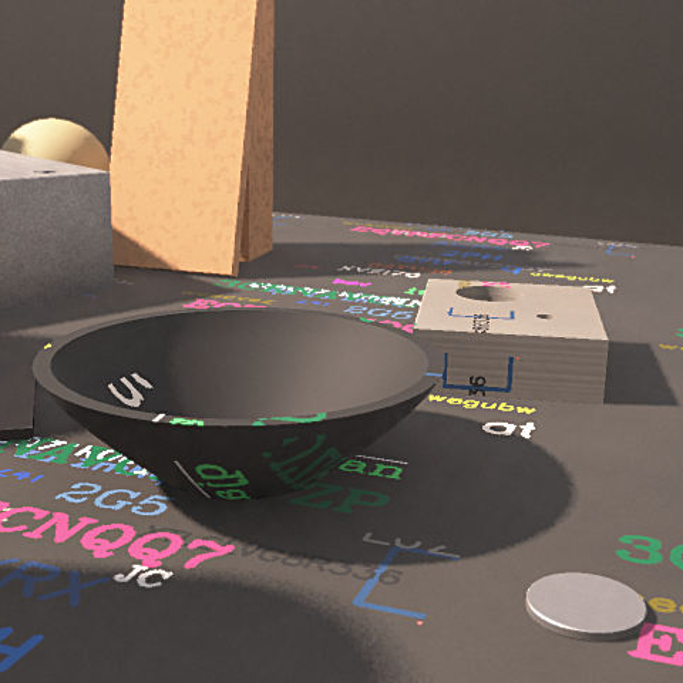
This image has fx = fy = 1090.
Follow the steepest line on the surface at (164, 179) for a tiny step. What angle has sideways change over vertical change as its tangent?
15°.
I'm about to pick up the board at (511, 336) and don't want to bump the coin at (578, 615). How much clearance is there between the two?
11.1 centimeters.
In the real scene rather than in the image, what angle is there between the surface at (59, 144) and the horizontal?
49°.
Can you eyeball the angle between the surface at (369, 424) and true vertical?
36°.
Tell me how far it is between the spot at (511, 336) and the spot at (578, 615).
13.0 centimeters.
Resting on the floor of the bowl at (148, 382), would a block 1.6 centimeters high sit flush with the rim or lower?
Yes.
